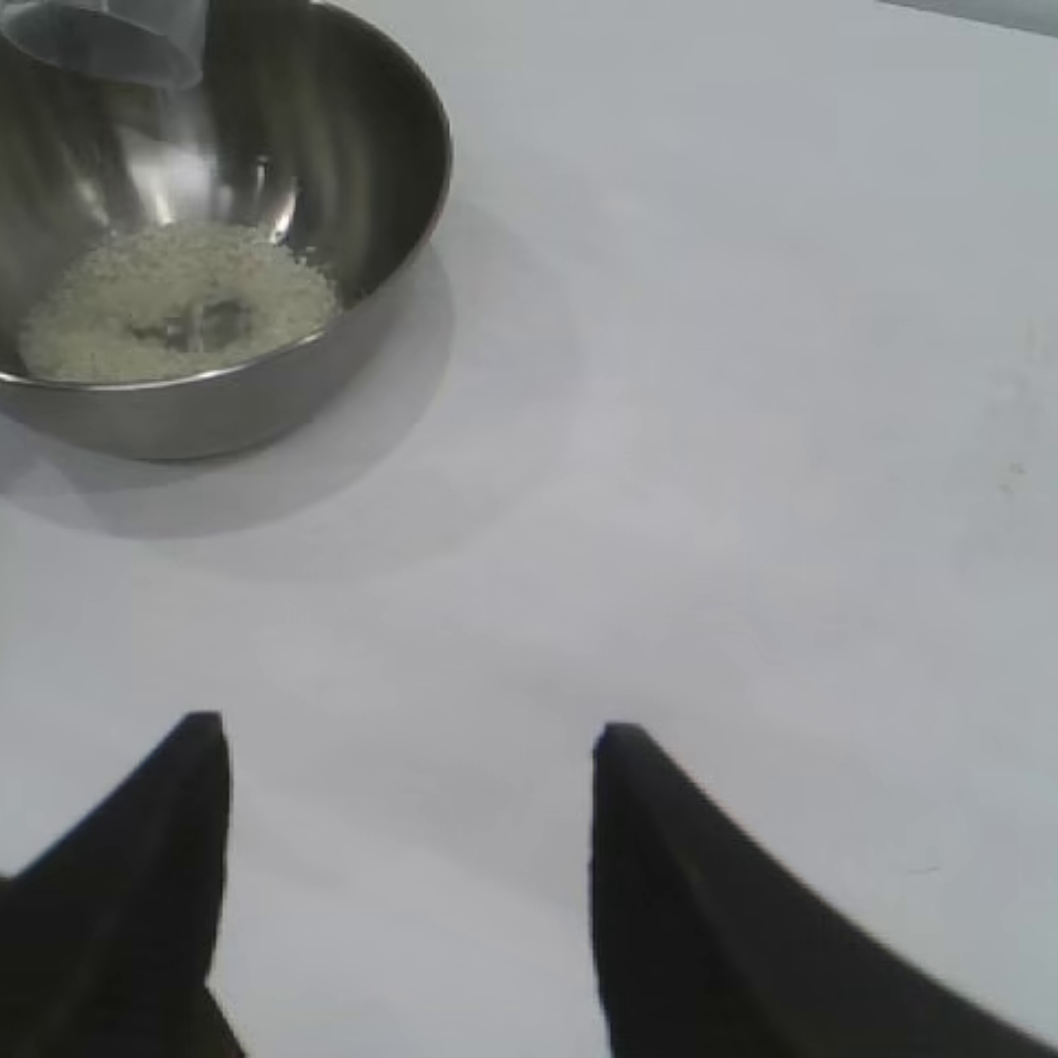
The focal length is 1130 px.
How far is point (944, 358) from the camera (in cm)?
33.4
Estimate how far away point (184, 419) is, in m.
0.272
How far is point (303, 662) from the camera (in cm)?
28.0
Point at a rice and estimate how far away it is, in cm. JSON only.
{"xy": [177, 298], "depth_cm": 34.0}
